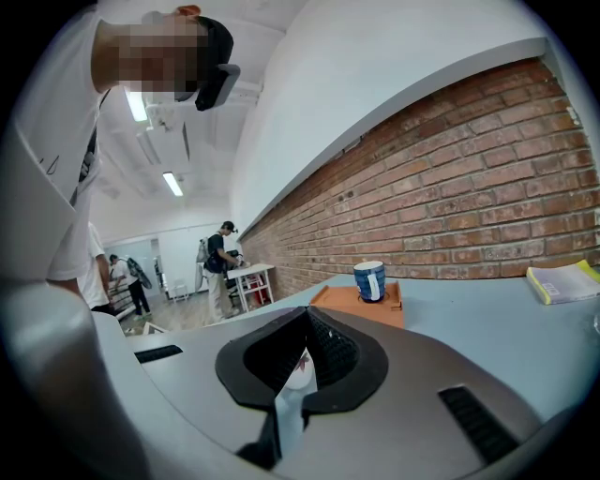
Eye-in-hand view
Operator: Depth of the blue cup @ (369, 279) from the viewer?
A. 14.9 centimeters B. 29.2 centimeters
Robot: B.
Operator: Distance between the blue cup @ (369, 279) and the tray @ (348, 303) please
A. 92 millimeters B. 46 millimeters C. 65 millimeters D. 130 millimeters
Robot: A.
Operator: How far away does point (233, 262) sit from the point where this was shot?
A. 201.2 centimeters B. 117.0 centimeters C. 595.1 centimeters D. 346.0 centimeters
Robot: A.
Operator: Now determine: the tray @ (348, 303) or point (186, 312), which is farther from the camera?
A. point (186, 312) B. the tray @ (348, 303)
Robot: A.
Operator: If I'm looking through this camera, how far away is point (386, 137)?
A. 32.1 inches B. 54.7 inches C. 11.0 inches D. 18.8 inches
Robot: D.
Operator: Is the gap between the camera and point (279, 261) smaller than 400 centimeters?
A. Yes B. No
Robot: A.
